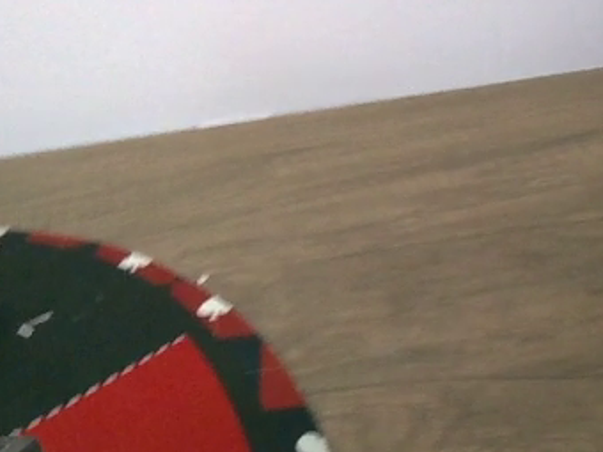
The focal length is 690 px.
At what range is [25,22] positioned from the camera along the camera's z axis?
0.447m

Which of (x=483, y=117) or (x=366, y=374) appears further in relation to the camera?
(x=483, y=117)

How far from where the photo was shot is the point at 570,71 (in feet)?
1.640

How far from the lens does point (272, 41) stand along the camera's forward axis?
0.469 metres

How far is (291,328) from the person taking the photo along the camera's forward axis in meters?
0.288

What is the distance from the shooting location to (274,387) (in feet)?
0.851

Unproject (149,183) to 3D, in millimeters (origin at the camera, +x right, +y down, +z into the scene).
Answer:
(-87, -25, 410)

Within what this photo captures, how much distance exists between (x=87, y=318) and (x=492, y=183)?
8.26 inches

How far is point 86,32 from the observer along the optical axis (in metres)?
0.454

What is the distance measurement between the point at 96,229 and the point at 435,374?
0.673 ft

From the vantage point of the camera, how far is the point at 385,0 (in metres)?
0.460

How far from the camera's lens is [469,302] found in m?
0.286

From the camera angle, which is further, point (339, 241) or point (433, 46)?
point (433, 46)

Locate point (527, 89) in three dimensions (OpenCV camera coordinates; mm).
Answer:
(151, -91, 450)

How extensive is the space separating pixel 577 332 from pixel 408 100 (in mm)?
238

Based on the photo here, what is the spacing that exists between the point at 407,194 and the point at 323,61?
15.7cm

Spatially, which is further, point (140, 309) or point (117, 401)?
point (140, 309)

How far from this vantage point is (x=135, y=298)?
31.7 cm

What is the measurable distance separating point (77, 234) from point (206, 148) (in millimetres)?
103

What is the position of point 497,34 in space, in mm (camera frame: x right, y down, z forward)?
(138, -135, 479)

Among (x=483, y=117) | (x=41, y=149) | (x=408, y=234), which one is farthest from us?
(x=41, y=149)

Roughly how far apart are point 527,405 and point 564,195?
14.1 centimetres

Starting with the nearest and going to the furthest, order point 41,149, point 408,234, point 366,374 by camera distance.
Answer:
point 366,374 < point 408,234 < point 41,149
